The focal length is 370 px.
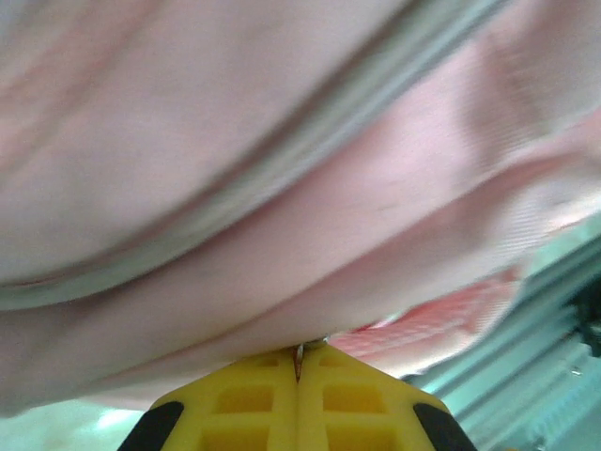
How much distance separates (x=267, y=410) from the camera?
73 millimetres

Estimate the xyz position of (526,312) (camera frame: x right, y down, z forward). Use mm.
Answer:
(213, 77, 335)

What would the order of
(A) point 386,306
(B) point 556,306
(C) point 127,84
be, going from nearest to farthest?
(C) point 127,84, (A) point 386,306, (B) point 556,306

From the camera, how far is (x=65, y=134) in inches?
2.54

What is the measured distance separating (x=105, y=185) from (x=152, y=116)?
0.049ft

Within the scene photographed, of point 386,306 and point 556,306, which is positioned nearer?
point 386,306

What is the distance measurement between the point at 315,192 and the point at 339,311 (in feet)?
0.089

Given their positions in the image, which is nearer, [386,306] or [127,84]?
[127,84]

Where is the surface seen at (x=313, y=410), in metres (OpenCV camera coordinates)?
(0.003, 0.031, 0.062)

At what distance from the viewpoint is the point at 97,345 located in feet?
0.257

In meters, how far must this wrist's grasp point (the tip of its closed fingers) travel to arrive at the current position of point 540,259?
0.339

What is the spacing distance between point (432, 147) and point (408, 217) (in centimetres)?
1.5

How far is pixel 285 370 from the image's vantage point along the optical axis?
76 millimetres

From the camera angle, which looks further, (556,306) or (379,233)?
(556,306)

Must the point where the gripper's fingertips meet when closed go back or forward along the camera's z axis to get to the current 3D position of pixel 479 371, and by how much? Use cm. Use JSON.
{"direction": "forward", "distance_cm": 21.4}

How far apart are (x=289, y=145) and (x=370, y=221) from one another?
23 millimetres

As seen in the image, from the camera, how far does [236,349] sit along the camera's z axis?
81 millimetres

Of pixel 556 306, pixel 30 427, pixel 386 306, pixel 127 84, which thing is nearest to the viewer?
pixel 127 84

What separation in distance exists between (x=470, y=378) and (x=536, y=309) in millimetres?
100

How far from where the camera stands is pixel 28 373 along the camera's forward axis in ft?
0.266

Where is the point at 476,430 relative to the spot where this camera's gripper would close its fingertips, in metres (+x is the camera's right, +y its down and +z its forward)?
(0.153, 0.136, 0.214)

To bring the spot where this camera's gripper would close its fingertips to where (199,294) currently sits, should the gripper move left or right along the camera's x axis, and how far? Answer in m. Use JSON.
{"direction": "left", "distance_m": 0.020}

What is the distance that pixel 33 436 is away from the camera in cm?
18.3

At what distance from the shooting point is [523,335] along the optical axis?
0.333 metres

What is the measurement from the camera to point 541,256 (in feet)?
1.128

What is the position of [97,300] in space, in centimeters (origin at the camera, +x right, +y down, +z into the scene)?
(-4.2, 1.5, 7.9)

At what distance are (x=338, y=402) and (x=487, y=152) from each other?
0.059 metres
